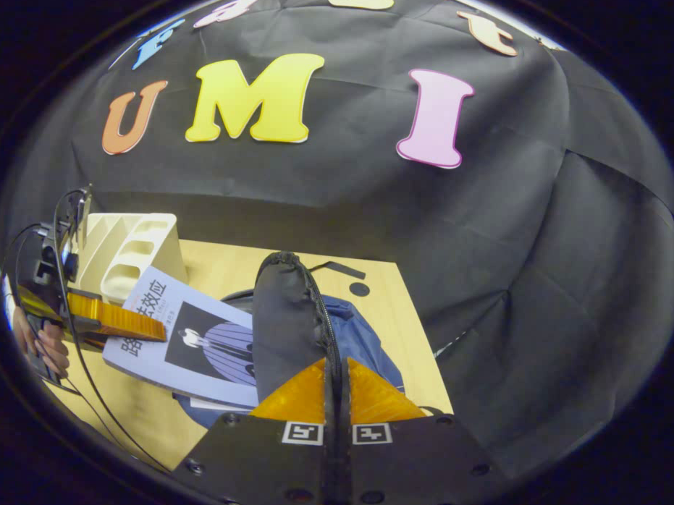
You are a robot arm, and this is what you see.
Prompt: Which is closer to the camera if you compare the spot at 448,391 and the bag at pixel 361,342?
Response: the bag at pixel 361,342

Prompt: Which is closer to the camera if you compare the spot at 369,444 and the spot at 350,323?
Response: the spot at 369,444

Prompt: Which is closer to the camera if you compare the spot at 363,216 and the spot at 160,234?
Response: the spot at 160,234

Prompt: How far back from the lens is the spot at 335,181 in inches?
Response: ~22.7 inches

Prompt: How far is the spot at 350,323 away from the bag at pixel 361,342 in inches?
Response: ~2.2 inches

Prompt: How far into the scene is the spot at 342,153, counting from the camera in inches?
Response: ~21.0 inches

